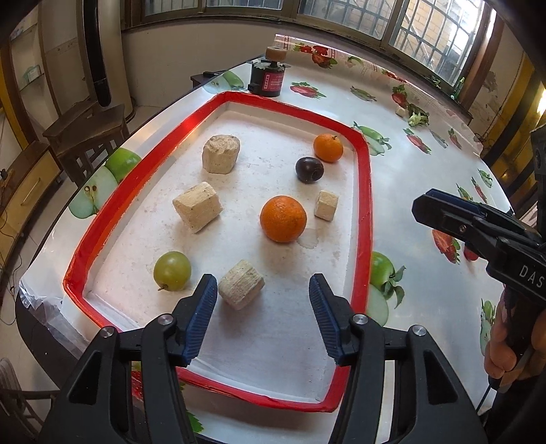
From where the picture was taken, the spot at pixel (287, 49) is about 0.40 m away.
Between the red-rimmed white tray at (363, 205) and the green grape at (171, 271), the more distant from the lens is the red-rimmed white tray.
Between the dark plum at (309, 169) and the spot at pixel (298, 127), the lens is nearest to the dark plum at (309, 169).
